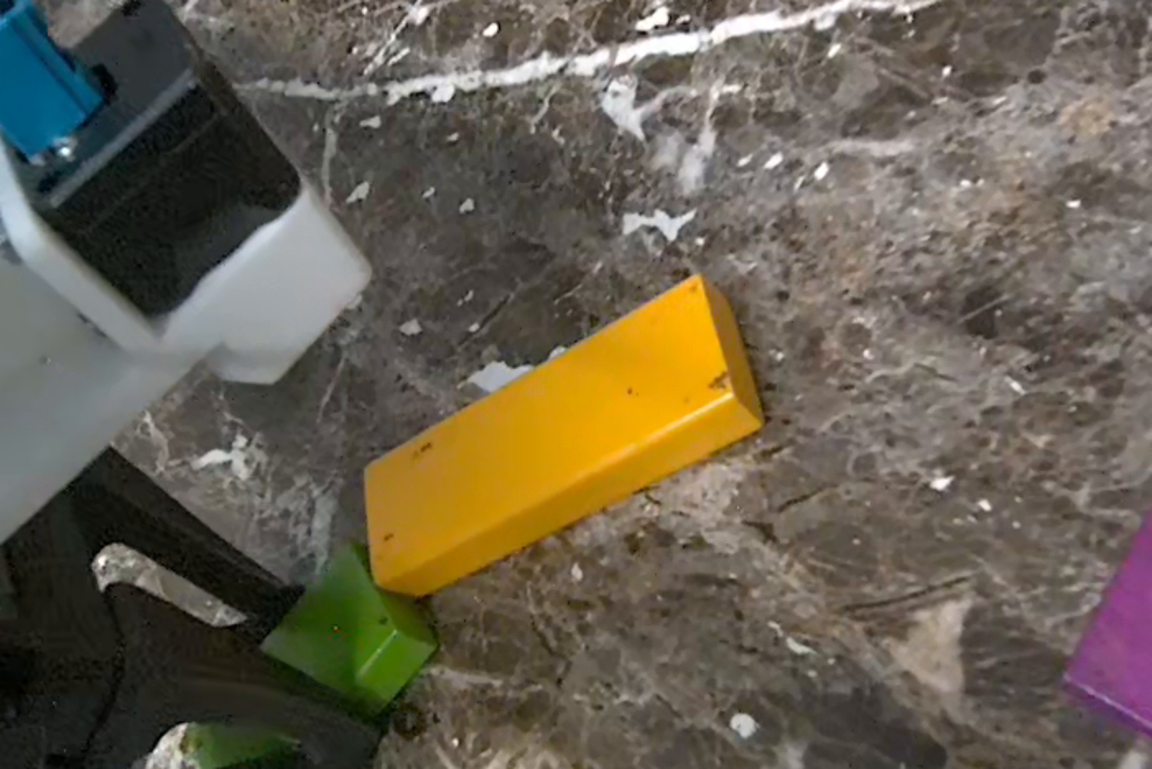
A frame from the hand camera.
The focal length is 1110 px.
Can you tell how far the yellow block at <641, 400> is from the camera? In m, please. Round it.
~0.22 metres

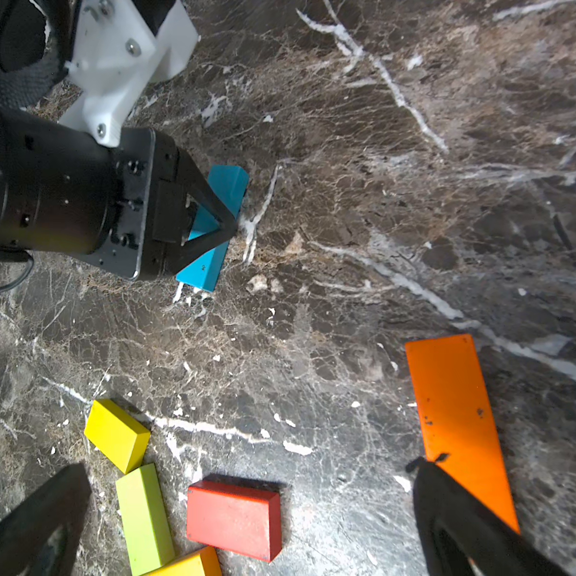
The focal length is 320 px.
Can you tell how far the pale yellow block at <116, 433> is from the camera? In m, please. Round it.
~0.26 metres

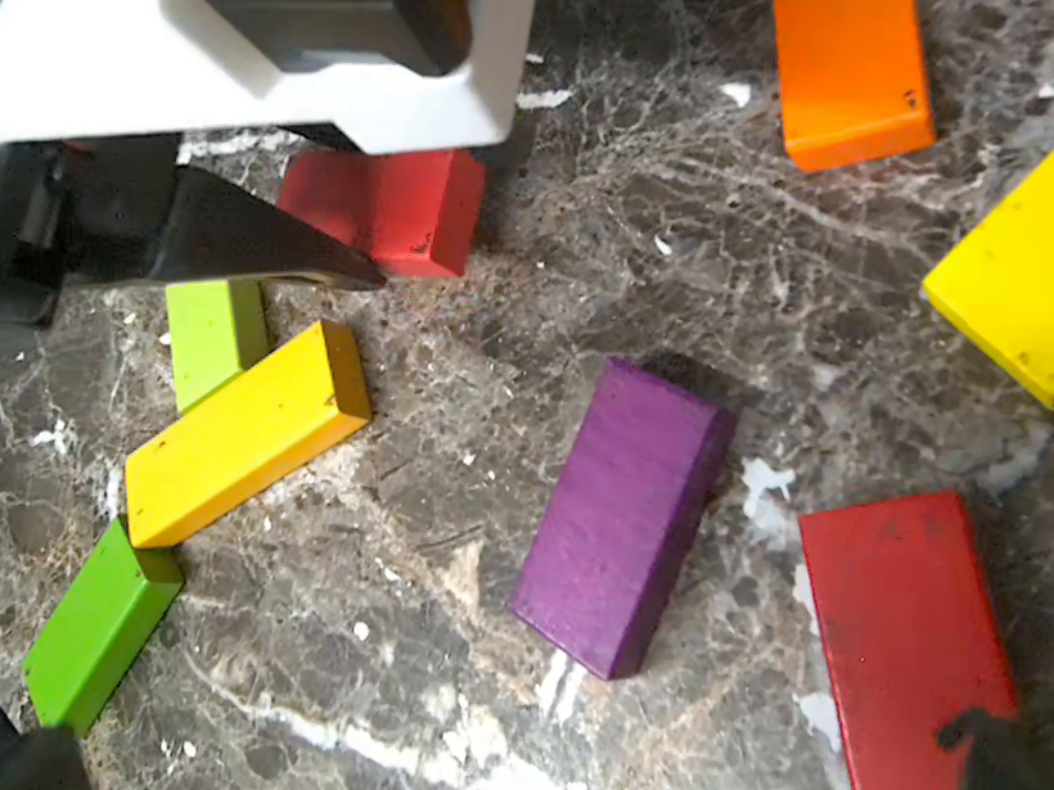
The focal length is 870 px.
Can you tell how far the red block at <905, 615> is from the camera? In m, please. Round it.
~0.15 metres

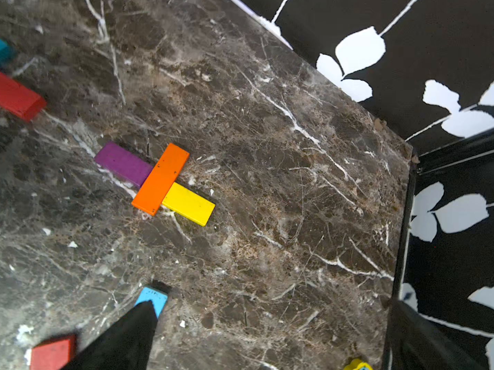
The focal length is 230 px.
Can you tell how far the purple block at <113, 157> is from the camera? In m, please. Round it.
~0.28 metres

